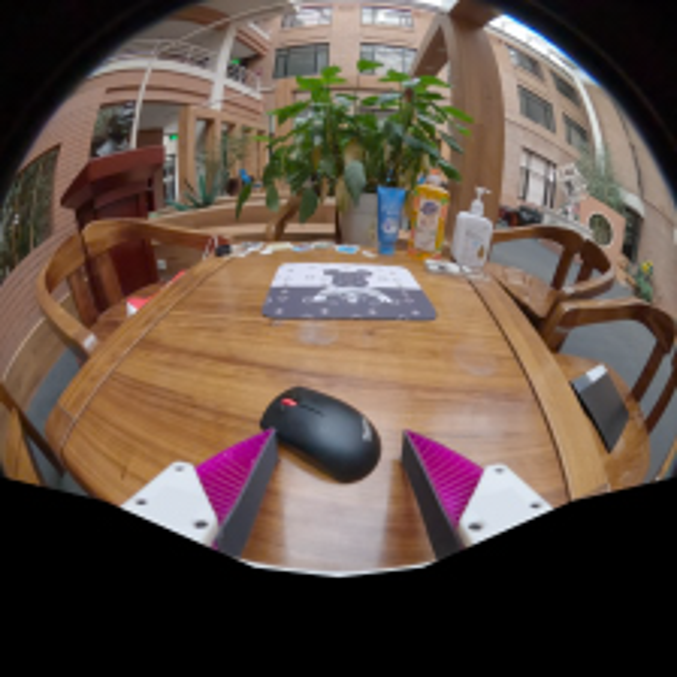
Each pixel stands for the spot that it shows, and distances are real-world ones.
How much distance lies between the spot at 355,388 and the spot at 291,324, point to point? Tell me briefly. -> About 13.2 cm.
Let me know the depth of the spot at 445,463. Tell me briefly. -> Estimated at 11.3 cm.
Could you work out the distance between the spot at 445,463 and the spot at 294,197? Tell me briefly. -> It comes to 121.4 cm.
